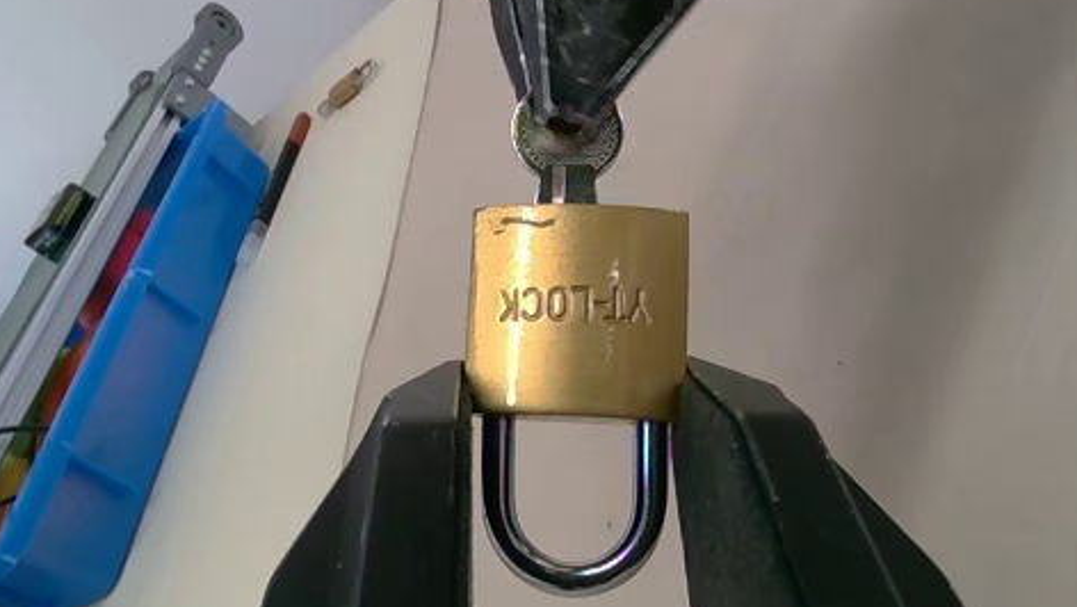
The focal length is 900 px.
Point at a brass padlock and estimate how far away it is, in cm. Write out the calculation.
Position in the image: (578, 286)
Edges: (474, 305), (686, 315)
Size in pixels = √((686 − 474)² + (315 − 305)²) = 212 px
Actual size ≈ 2.4 cm
Distance = focal length × actual size / size in pixels = 900 × 2.4 / 212 = 10.2 cm
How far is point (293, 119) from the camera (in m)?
0.70
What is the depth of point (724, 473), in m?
0.08
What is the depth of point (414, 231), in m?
0.41
